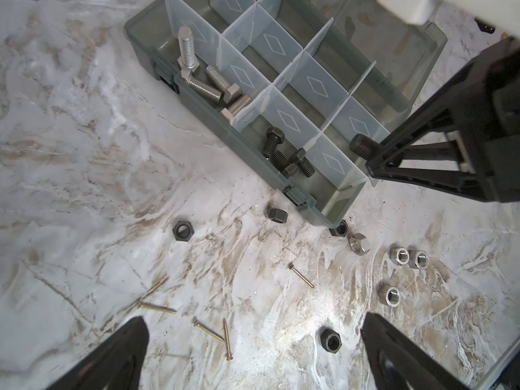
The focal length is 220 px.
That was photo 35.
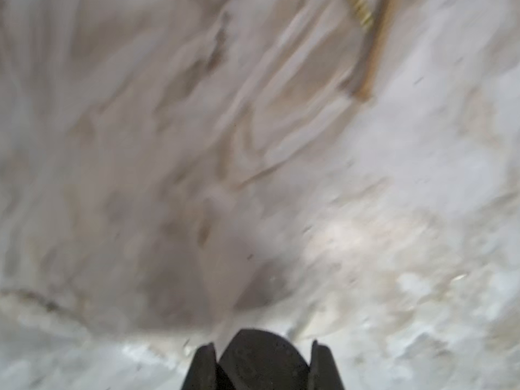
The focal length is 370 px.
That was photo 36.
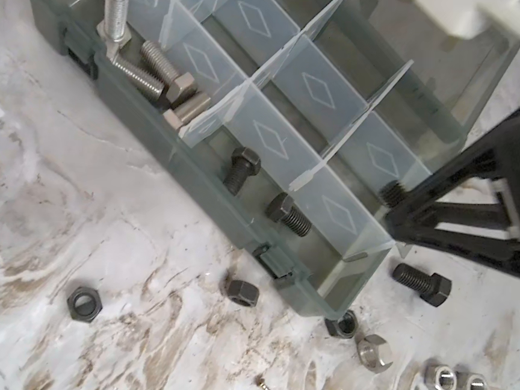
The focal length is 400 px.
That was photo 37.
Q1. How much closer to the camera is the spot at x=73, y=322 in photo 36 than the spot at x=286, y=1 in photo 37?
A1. 287 millimetres

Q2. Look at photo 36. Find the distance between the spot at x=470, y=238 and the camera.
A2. 117 millimetres

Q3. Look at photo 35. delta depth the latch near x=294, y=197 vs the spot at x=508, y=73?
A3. 131 millimetres

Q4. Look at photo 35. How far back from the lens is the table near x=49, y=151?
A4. 236 millimetres

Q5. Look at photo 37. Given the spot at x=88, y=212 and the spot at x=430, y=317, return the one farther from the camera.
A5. The spot at x=430, y=317

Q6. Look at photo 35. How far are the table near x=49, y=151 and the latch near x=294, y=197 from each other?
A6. 270 millimetres

